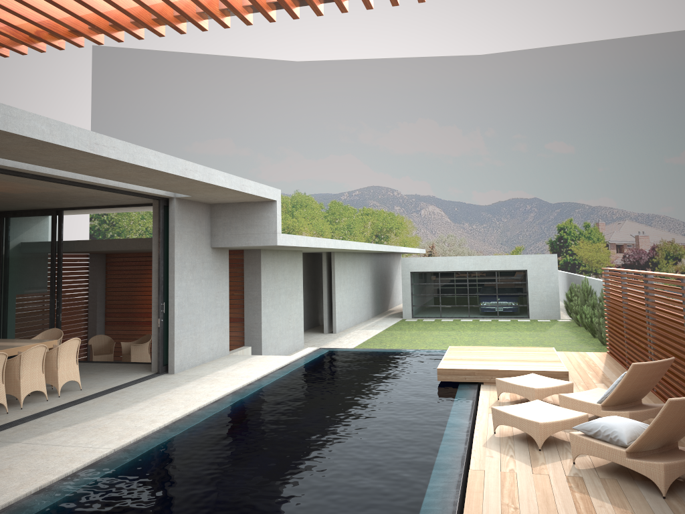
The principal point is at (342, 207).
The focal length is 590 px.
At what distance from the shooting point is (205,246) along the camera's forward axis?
40.1 ft

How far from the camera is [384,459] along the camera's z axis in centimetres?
599

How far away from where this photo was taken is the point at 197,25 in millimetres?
2673

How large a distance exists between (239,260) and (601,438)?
443 inches

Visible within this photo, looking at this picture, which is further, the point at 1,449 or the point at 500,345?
the point at 500,345

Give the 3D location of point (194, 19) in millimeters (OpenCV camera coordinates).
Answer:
(-654, -831, 2610)

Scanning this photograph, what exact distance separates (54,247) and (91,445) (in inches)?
280

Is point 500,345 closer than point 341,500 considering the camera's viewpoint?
No

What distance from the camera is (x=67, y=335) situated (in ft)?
51.2

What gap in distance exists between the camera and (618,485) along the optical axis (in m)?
5.16

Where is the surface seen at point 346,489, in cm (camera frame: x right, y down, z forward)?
(3, 249, 522)

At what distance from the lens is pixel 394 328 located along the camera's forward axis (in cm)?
2318

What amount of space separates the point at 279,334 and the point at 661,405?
35.4 feet

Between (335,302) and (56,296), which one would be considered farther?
(335,302)

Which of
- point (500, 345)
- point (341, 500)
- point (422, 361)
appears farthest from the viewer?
point (500, 345)

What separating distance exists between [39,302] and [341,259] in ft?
39.3

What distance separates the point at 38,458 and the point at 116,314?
10576mm

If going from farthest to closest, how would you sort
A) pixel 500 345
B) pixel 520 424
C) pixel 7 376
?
pixel 500 345 > pixel 7 376 > pixel 520 424

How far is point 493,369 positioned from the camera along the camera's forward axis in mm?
9327

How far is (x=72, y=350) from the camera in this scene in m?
9.38

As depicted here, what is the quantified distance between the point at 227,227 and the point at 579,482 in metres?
8.71

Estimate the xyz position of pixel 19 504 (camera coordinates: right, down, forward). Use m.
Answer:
(-2.76, 2.54, 5.04)

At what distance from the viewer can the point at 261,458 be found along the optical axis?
608 centimetres
